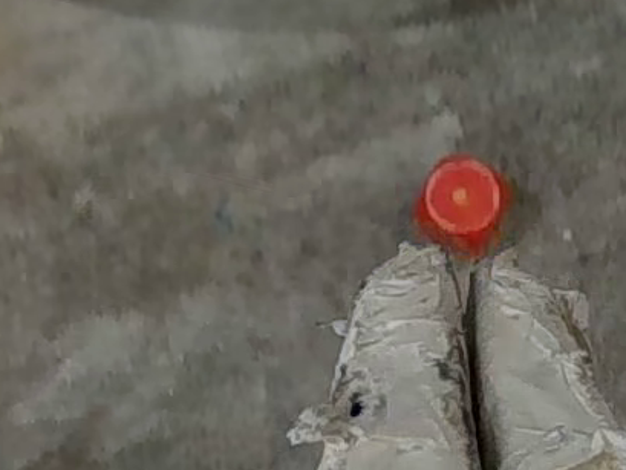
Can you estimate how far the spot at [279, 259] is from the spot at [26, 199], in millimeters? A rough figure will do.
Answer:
The distance from the spot at [26, 199] to the spot at [279, 259] is 187 millimeters.
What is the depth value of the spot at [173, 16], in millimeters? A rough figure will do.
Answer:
As far as I can tell, the spot at [173, 16] is 729 millimeters from the camera.
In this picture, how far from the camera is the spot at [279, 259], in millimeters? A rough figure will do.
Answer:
The distance from the camera to the spot at [279, 259] comes out to 677 millimeters.
